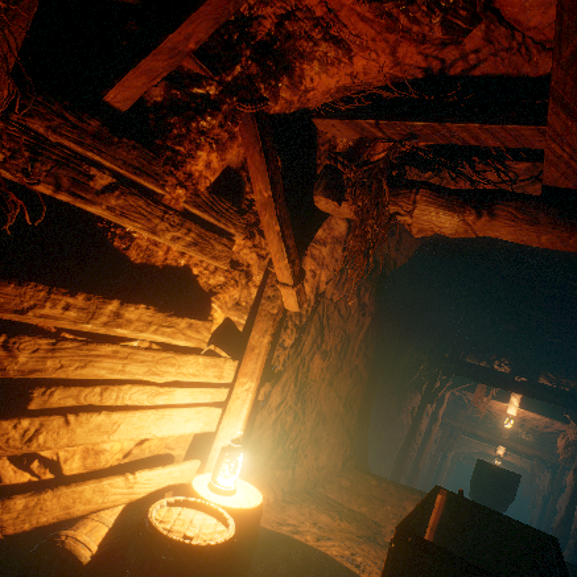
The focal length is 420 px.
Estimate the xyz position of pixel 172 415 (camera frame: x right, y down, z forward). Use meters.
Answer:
(-0.97, 1.07, 3.48)

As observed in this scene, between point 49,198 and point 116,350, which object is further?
point 116,350

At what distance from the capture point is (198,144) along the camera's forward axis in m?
2.99

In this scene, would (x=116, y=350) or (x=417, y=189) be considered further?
(x=417, y=189)

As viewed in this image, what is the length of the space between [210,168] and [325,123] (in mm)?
1037

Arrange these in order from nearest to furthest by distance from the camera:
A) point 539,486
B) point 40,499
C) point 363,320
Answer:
1. point 40,499
2. point 363,320
3. point 539,486

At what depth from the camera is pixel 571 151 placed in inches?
102

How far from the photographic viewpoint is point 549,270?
6.73 meters

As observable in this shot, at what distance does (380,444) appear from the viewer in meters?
11.6

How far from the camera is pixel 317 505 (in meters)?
6.08

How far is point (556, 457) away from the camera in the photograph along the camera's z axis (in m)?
14.4

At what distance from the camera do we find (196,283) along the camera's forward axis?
3599 millimetres

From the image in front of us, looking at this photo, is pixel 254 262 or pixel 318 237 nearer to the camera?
pixel 254 262

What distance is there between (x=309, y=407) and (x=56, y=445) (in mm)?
4396

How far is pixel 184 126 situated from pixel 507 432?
16745 mm

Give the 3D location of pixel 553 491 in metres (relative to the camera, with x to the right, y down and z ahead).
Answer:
(9.47, 7.26, 14.03)

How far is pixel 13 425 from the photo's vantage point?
242 centimetres

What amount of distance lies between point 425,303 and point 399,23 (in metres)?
7.83

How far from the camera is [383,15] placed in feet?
7.99

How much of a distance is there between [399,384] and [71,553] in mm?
9115

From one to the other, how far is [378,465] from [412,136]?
10.6 metres

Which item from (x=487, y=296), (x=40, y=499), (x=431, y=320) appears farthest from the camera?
(x=431, y=320)

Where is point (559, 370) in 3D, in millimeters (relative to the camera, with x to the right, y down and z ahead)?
(6822, 2081, 10237)
